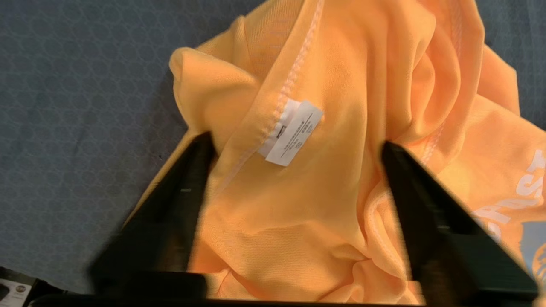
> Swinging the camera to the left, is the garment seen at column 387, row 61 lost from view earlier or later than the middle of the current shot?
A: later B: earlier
B
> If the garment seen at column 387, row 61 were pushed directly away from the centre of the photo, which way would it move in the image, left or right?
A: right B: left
A
